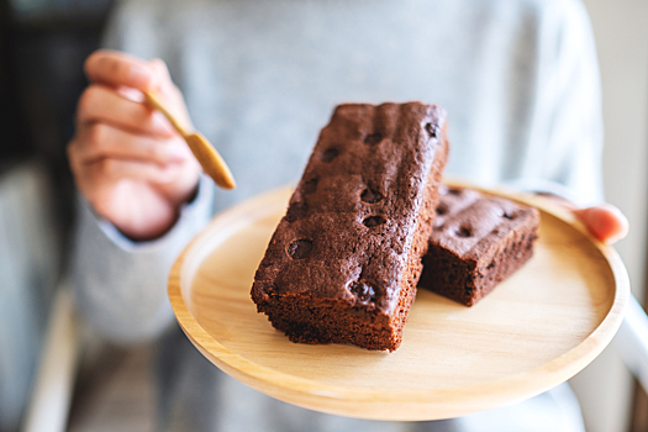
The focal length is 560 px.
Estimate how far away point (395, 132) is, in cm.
31.5
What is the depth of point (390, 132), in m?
0.316
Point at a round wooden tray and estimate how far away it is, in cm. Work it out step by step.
Pixel: (432, 340)
Edge pixels: (177, 317), (614, 328)
Span in the image = sqrt((614 - 177)^2 + (328 - 317)^2) = 437 px
True span: about 20.9 cm
Depth = focal length * true span / span in the image = 560 * 20.9 / 437 = 26.8 cm
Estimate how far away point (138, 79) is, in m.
0.351
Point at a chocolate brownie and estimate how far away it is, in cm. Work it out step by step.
Pixel: (356, 228)
Edge pixels: (309, 342), (410, 103)
Span in the image = sqrt((410 - 309)^2 + (342 - 103)^2) = 259 px
True span: about 13.0 cm
Depth = focal length * true span / span in the image = 560 * 13.0 / 259 = 28.1 cm
